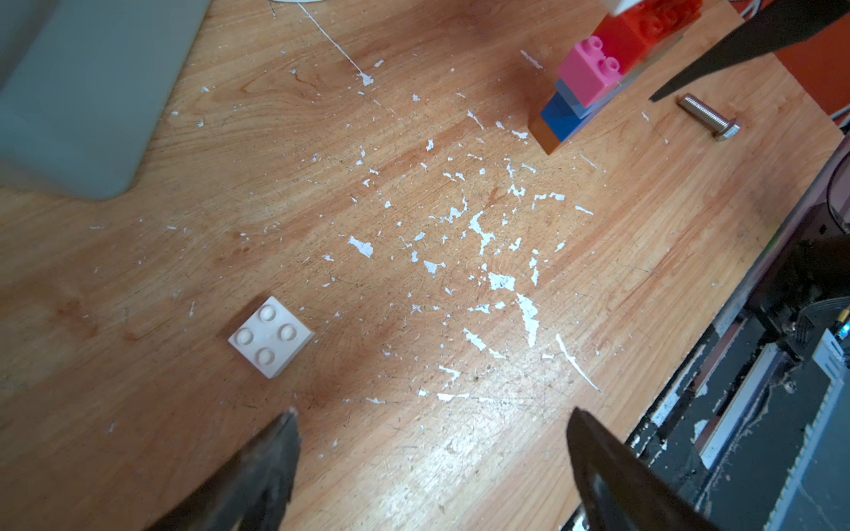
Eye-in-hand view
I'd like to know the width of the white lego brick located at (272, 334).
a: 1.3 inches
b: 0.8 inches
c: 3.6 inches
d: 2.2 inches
a

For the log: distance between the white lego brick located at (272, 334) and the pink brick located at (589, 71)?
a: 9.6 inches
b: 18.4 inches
a

